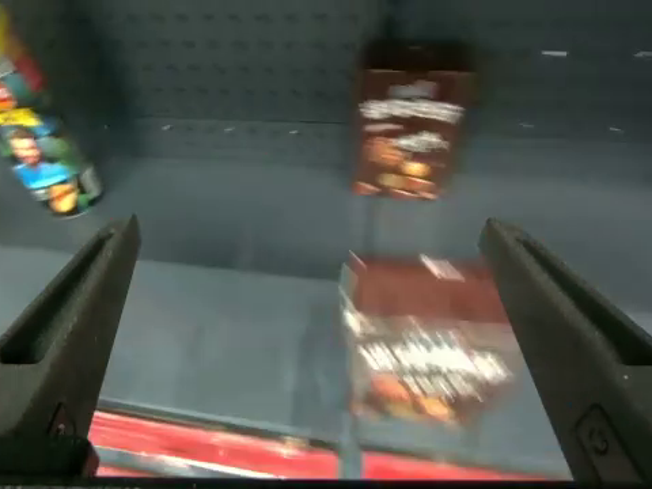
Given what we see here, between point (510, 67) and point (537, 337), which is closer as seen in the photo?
point (537, 337)

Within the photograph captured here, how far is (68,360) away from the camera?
77 mm

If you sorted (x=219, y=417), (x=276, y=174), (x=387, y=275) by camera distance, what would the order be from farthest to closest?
(x=276, y=174) > (x=219, y=417) > (x=387, y=275)

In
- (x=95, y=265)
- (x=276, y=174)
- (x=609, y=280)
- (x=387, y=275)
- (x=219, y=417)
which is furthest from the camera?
(x=276, y=174)

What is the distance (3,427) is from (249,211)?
0.417 metres

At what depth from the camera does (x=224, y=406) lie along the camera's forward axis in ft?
1.140

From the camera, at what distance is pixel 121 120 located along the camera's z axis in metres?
0.479

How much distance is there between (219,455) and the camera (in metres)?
0.354

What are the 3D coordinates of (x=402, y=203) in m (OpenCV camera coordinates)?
(0.080, -0.044, 0.481)

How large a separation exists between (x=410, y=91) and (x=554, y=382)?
13.16 inches

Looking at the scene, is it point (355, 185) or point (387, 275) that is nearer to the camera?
point (387, 275)

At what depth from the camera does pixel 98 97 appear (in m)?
0.455

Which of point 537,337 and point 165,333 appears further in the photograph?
point 165,333

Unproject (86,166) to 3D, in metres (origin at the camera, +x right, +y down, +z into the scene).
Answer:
(-0.252, -0.082, 0.441)

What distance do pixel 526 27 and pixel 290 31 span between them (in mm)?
202

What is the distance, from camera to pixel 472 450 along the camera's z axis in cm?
33.4

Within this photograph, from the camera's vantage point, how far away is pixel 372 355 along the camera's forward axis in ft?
0.915

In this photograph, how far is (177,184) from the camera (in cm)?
49.6

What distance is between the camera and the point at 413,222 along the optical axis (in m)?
0.464

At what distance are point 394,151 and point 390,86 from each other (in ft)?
0.242

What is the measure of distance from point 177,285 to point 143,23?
246 millimetres

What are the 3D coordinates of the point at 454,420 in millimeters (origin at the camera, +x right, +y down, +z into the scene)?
(96, 133, 346)

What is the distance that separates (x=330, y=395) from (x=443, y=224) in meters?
0.211
